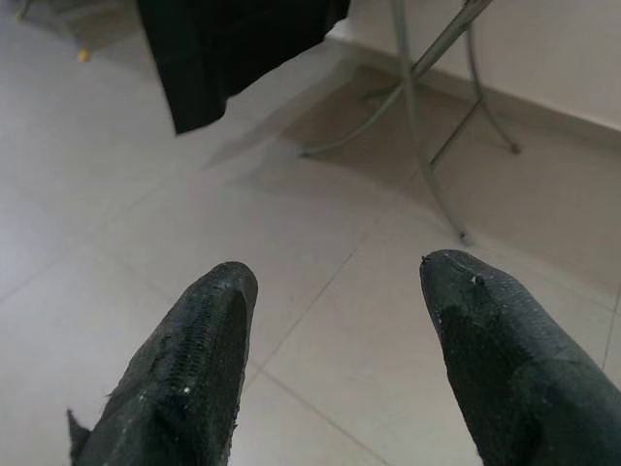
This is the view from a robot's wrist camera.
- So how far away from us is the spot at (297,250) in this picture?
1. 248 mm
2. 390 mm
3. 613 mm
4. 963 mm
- 4
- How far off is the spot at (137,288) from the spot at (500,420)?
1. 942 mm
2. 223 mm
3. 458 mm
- 1
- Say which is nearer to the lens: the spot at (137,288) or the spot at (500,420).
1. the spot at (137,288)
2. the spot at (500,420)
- 2
